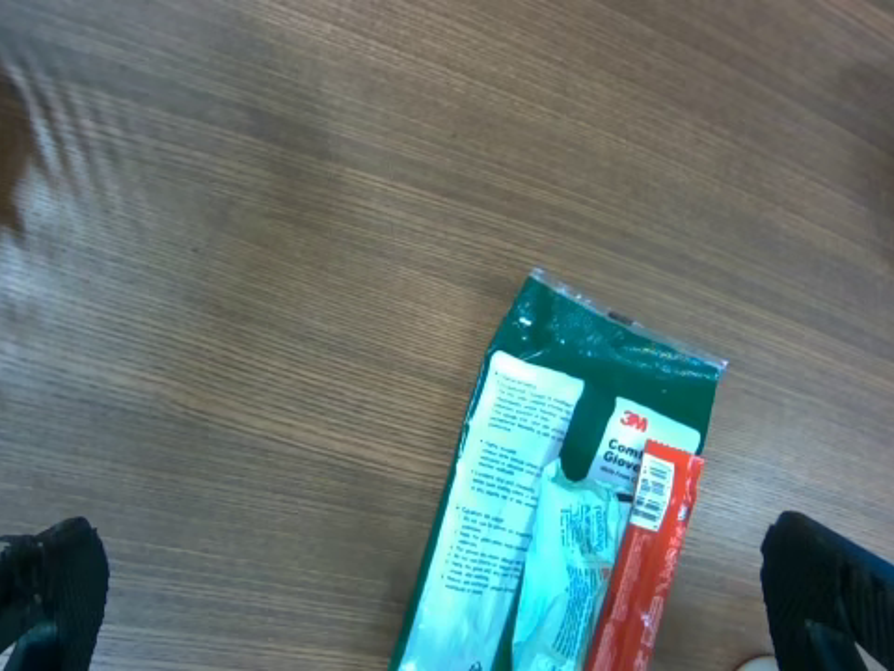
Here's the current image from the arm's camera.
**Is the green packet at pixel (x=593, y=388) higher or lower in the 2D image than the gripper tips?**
higher

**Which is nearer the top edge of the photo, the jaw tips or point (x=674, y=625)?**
the jaw tips

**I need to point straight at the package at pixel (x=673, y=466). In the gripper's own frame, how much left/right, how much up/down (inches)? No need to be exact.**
right by 5 in, then down by 5 in

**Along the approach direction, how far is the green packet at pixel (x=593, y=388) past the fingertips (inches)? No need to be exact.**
approximately 8 in

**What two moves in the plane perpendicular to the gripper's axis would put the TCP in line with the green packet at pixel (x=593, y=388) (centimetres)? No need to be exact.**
right by 8 cm, then down by 9 cm

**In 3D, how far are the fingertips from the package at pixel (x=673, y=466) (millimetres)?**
approximately 260 mm

